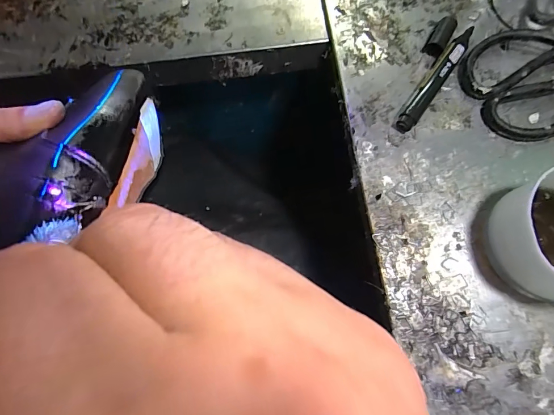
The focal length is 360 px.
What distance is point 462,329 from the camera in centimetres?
27.5

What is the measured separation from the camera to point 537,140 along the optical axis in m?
0.312

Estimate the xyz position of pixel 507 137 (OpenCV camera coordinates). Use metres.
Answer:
(0.203, -0.062, 0.317)

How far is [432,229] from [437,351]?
9.4 centimetres

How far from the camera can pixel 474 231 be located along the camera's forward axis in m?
0.296

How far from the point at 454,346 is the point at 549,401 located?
0.073m

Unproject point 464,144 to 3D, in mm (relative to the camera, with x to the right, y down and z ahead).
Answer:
(165, -55, 317)

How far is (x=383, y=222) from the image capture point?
11.82 inches

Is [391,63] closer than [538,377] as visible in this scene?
No

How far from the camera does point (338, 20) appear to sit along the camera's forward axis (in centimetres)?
35.7

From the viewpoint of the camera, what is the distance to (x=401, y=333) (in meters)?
0.275

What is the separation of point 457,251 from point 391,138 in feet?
0.363

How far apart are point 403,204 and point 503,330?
12.0 centimetres

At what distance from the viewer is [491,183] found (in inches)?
12.08

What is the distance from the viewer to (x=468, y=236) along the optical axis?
29.5 cm

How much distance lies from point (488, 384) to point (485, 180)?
16.2cm

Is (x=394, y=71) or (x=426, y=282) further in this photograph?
(x=394, y=71)

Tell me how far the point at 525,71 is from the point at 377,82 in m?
0.129

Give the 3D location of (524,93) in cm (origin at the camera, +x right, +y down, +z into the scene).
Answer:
(22.2, -10.2, 32.2)

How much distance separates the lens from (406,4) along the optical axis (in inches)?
14.17

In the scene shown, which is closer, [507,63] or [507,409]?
[507,409]
